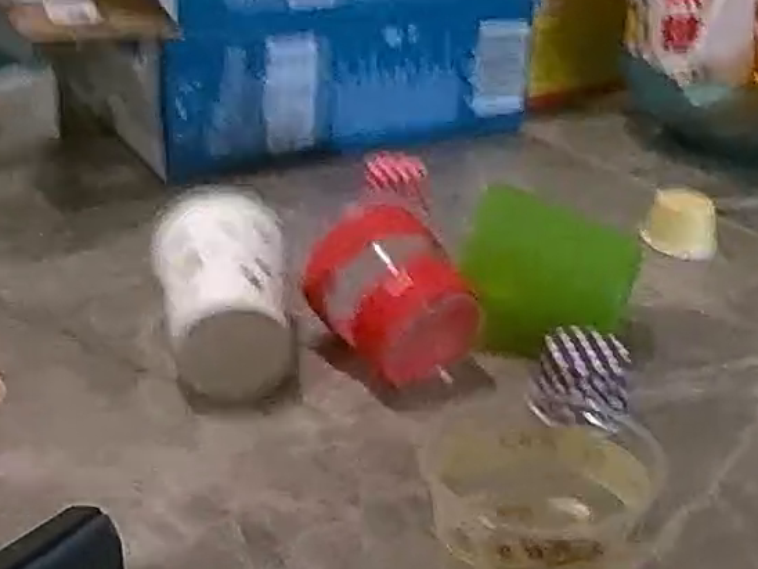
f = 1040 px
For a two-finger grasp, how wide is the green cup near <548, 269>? about 85 mm
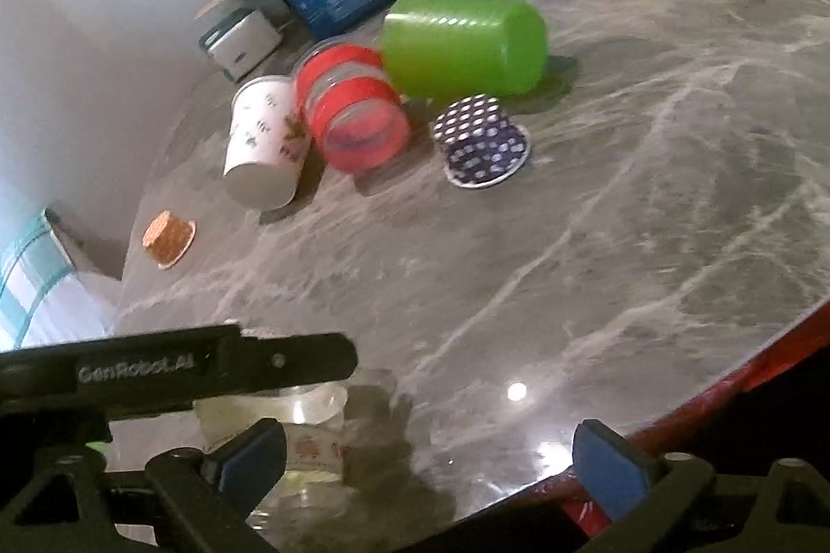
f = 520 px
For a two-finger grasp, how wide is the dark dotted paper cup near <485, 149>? about 44 mm
